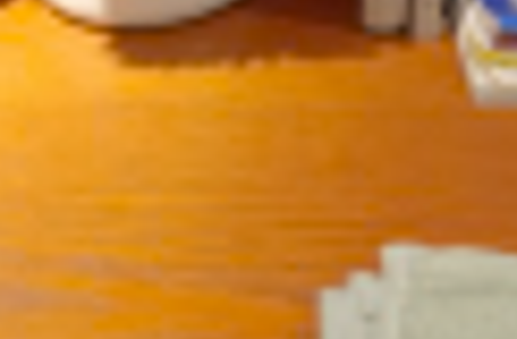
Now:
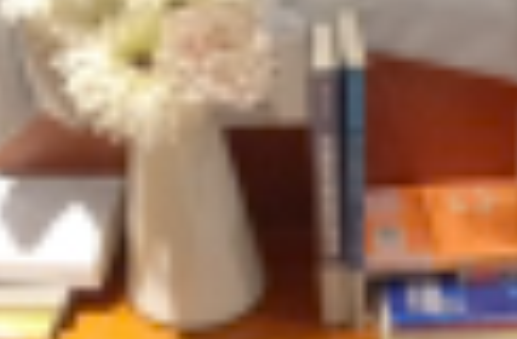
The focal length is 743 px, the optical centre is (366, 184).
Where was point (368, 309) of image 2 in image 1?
[444, 6]
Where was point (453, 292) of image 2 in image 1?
out of view
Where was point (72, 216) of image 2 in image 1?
out of view
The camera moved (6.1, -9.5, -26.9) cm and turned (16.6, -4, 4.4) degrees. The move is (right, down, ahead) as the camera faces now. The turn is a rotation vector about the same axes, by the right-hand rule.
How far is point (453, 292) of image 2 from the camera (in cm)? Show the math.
Same point in image 1: out of view, so can't triangulate
Estimated depth ≈ 64.8 cm
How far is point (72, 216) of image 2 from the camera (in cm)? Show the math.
Same point in image 1: out of view, so can't triangulate
Estimated depth ≈ 70.2 cm
